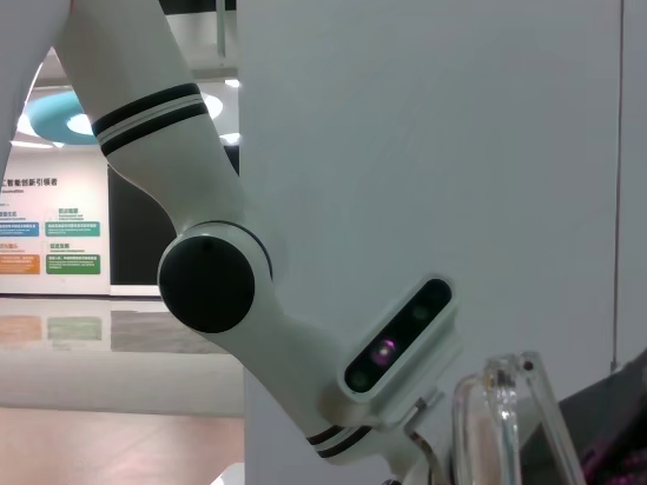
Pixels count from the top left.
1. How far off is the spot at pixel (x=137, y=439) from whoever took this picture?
I'd estimate 327.9 cm.
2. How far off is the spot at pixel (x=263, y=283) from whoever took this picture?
I'd estimate 43.2 cm.
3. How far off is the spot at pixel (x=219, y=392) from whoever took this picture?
I'd estimate 391.8 cm.
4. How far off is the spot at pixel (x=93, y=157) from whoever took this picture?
I'd estimate 541.1 cm.
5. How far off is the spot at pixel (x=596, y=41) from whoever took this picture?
I'd estimate 67.3 cm.
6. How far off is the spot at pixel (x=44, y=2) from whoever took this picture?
I'd estimate 34.4 cm.
